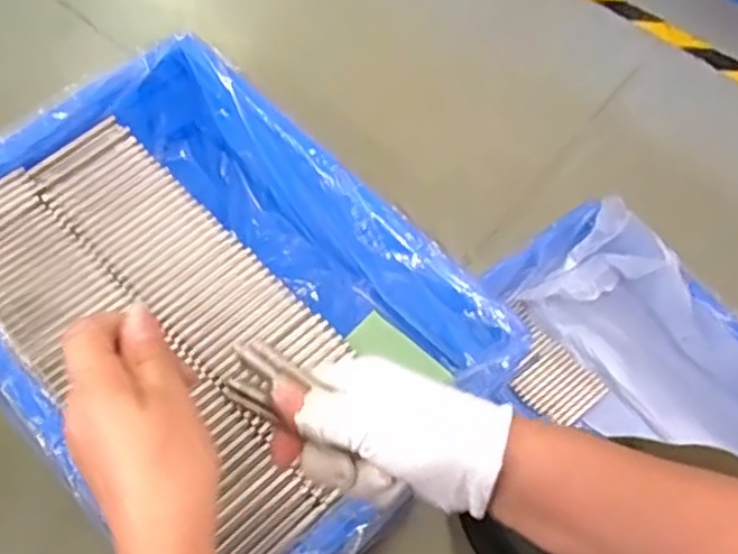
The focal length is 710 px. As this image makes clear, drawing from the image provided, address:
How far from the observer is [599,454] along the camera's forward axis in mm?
352

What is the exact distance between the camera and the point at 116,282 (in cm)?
53.6

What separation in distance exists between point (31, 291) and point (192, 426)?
26.2 centimetres

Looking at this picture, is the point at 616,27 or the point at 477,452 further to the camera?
the point at 616,27

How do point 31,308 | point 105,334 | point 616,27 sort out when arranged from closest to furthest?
1. point 105,334
2. point 31,308
3. point 616,27

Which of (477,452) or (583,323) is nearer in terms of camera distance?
(477,452)

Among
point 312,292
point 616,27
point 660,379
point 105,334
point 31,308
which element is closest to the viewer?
point 105,334

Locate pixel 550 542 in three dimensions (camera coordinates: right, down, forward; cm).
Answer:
(9.2, 13.5, 36.7)

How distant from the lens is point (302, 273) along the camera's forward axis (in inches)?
25.51

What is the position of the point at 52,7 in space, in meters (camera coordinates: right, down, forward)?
(-0.510, -0.434, 1.133)

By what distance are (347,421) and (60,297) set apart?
280mm

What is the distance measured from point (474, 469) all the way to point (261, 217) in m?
0.386

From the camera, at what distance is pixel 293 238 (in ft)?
2.125

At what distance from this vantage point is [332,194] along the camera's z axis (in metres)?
0.572

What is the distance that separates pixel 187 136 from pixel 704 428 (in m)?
0.703

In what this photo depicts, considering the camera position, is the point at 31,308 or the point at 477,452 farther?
the point at 31,308

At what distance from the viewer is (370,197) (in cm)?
55.9

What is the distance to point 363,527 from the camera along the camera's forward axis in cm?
44.9

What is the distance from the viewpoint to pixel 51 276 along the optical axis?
526 millimetres

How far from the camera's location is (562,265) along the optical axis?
926mm

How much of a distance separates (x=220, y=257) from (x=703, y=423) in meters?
0.659

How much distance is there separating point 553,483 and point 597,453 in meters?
0.026

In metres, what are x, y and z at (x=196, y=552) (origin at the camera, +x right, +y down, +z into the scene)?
(-0.076, 0.121, 0.303)
